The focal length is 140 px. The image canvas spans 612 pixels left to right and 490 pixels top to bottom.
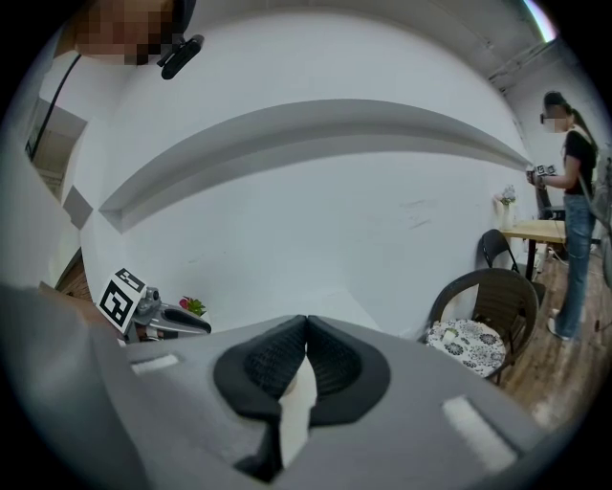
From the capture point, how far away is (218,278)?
0.57m

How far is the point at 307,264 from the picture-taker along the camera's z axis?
58.4 centimetres

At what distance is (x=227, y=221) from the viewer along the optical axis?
55.1cm

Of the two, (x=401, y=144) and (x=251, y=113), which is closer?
(x=251, y=113)

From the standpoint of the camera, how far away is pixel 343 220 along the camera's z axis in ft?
1.90

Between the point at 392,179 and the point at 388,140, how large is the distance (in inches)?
8.35

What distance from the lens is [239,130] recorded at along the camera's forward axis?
44.1 centimetres

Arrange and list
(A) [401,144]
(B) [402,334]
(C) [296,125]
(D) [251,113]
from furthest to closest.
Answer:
(B) [402,334] → (A) [401,144] → (C) [296,125] → (D) [251,113]

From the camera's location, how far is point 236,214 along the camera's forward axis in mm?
552

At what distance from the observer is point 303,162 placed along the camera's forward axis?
55.2 cm

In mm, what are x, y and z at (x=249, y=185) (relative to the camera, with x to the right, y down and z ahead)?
(-239, -238, 546)

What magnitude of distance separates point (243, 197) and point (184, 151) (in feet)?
1.08

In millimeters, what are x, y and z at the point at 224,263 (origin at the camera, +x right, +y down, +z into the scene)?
(-354, 88, 563)

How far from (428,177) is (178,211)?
4.133 ft

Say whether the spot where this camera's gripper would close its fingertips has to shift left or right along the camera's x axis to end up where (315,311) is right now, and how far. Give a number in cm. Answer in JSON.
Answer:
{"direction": "right", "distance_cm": 3.5}

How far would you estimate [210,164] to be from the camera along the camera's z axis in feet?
1.72

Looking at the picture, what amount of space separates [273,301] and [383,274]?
20.12 inches

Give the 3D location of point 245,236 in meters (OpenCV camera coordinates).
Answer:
(-0.253, -0.025, 0.561)

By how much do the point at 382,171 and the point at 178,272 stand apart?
107.2 cm

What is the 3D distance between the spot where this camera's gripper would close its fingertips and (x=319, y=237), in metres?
0.48

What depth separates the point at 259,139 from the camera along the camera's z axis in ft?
1.74

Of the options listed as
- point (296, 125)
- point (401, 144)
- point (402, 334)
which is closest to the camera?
point (296, 125)

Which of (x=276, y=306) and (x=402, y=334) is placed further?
(x=402, y=334)

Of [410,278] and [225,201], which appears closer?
[225,201]

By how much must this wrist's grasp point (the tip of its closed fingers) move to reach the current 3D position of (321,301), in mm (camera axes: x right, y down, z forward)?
(65, 185, 451)

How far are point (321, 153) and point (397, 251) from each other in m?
0.55

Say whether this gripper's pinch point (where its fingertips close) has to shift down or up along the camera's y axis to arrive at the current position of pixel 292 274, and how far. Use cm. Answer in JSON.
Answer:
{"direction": "down", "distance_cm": 7.5}
